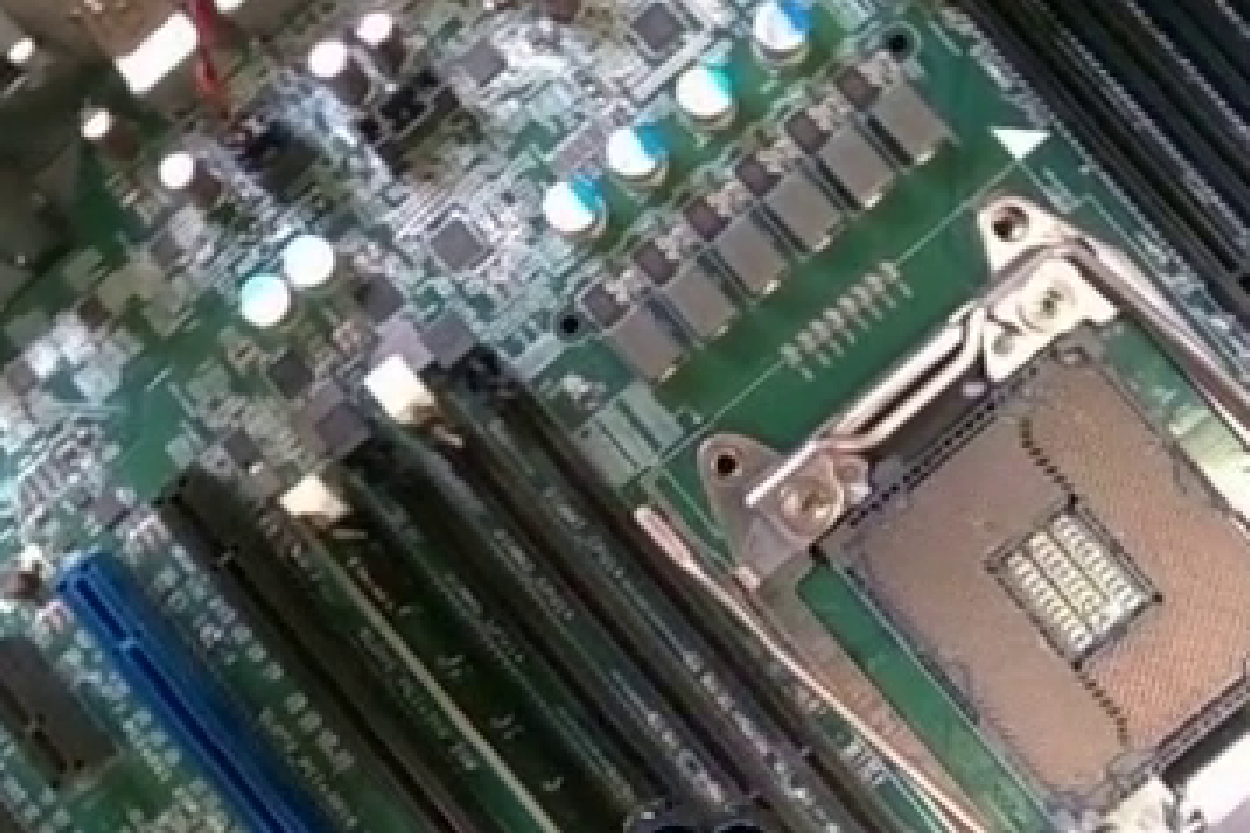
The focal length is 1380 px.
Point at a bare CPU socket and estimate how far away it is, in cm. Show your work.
Location: (1111, 572)
Edge pixels: (943, 435), (1205, 731)
Apparent size = √((1205 - 943)² + (731 - 435)²) = 395 px
Physical size ≈ 5.8 cm
Depth = focal length · physical size / apparent size = 1380 · 5.8 / 395 = 20.3 cm
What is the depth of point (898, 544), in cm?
20.7
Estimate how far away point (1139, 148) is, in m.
0.203
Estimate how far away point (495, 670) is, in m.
0.211
